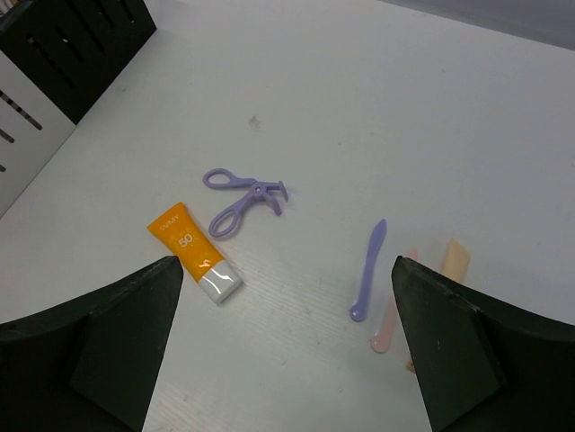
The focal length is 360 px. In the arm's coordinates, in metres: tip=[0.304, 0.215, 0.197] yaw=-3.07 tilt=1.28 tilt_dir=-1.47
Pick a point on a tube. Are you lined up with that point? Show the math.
Tube: pixel (174, 229)
Where the gripper would land if lowered vertically: (306, 324)
Error right in the image ≈ -0.133 m
Error up in the image ≈ 0.094 m
Image right, in the arm's axes = (cos(yaw), sin(yaw)) = (cos(-3.07), sin(-3.07)) = (-0.997, -0.072)
Image up, in the arm's axes = (-sin(yaw), cos(yaw)) = (0.072, -0.997)
Move = error right * image right + error up * image up = -0.133 * (-0.997, -0.072) + 0.094 * (0.072, -0.997) = (0.139, -0.084) m
New position = tip + move = (0.304, 0.215) + (0.139, -0.084) = (0.443, 0.131) m
Length of the move = sqrt(0.139^2 + (-0.084)^2) = 0.162 m
Lined up (within 0.02 m)? 0.162 >= 0.02, so no
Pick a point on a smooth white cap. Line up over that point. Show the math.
Smooth white cap: pixel (220, 281)
Where the gripper would land if lowered vertically: (306, 324)
Error right in the image ≈ -0.080 m
Error up in the image ≈ 0.039 m
Image right, in the arm's axes = (cos(yaw), sin(yaw)) = (cos(-3.07), sin(-3.07)) = (-0.997, -0.072)
Image up, in the arm's axes = (-sin(yaw), cos(yaw)) = (0.072, -0.997)
Move = error right * image right + error up * image up = -0.080 * (-0.997, -0.072) + 0.039 * (0.072, -0.997) = (0.083, -0.033) m
New position = tip + move = (0.304, 0.215) + (0.083, -0.033) = (0.387, 0.182) m
Length of the move = sqrt(0.083^2 + (-0.033)^2) = 0.089 m
Lined up before moving (within 0.02 m)? 0.089 >= 0.02, so no
